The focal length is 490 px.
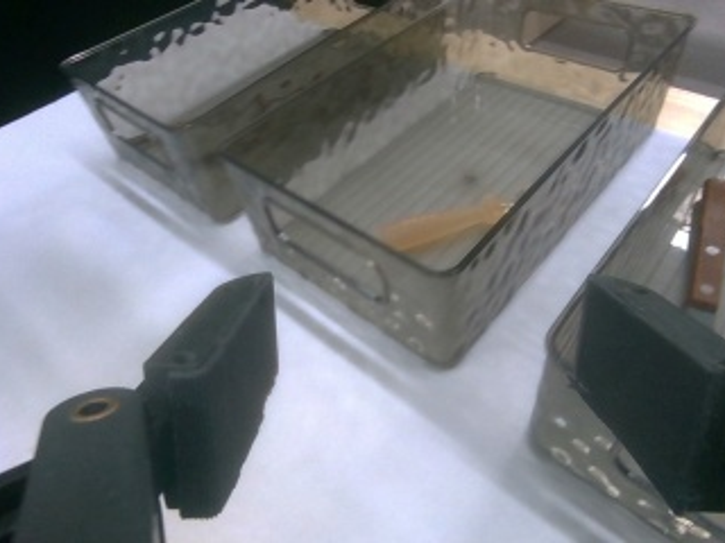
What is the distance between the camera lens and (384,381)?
0.24m

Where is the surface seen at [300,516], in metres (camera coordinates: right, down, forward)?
(-0.026, 0.104, 0.209)

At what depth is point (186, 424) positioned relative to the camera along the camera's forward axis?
6.5 centimetres

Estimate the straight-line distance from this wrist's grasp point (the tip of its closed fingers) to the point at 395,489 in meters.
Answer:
0.13

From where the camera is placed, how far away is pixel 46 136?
0.44 m

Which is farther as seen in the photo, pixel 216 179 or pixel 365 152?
pixel 365 152

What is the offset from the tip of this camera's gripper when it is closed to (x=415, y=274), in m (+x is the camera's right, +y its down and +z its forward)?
(0.008, -0.005, 0.083)

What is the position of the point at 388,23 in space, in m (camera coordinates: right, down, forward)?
(0.019, -0.181, 0.358)

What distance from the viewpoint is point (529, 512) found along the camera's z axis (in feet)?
0.65

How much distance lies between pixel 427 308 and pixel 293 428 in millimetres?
88

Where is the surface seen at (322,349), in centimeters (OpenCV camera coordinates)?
(-2.1, 4.1, 26.2)

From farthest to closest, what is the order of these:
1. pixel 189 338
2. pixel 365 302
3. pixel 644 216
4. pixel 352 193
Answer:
1. pixel 352 193
2. pixel 365 302
3. pixel 644 216
4. pixel 189 338

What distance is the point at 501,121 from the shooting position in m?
0.37

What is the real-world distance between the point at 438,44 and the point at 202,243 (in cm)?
22.8

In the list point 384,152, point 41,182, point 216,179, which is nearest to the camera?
point 216,179

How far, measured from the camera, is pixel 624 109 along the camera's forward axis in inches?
10.30

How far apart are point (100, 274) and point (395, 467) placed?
0.739 ft

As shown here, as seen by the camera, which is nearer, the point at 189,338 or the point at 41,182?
the point at 189,338

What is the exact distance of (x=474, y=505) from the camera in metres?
0.20

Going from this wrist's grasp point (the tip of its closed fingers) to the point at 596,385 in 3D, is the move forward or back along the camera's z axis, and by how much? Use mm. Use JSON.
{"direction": "back", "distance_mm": 20}

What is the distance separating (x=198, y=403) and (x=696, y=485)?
72 mm

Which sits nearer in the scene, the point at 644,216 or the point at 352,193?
the point at 644,216

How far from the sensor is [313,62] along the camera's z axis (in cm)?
32.7

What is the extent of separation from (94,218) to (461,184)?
0.855 ft

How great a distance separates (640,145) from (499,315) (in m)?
0.18

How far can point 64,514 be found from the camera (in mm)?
48

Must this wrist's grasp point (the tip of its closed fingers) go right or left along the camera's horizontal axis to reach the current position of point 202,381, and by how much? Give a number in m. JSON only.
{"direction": "left", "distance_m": 0.034}
